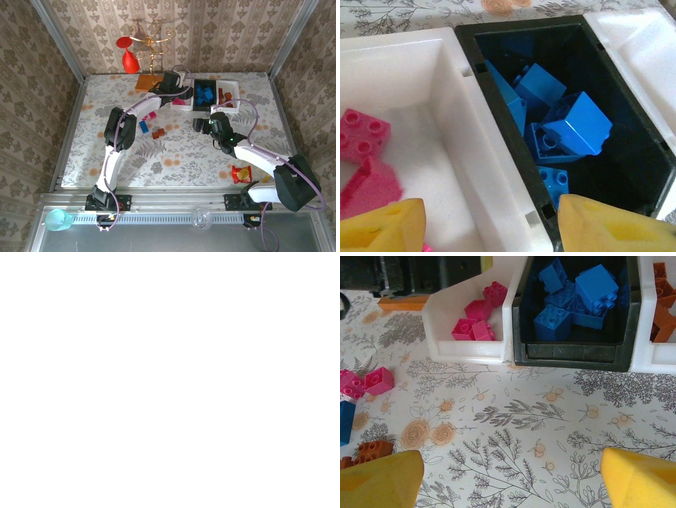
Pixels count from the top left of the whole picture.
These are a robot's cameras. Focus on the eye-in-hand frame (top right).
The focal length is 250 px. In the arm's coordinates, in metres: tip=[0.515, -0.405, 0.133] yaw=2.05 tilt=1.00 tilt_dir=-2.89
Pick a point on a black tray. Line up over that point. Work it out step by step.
Black tray: at (639, 149)
Where the gripper would land: (444, 231)
Error right in the picture ≈ 0.133 m
Error up in the picture ≈ 0.054 m
Picture right, in the arm's axes = (cos(yaw), sin(yaw)) = (cos(2.05), sin(2.05)) = (-0.461, 0.887)
Picture up, in the arm's axes = (-sin(yaw), cos(yaw)) = (-0.887, -0.461)
Move = error right × picture right + error up × picture up = 0.133 × (-0.461, 0.887) + 0.054 × (-0.887, -0.461) = (-0.109, 0.093) m
New position = tip + move = (0.515, -0.405) + (-0.109, 0.093) = (0.406, -0.312) m
Length of the move = √((-0.109)² + 0.093²) = 0.143 m
Already lined up (within 0.02 m)? 0.143 ≥ 0.02, so no
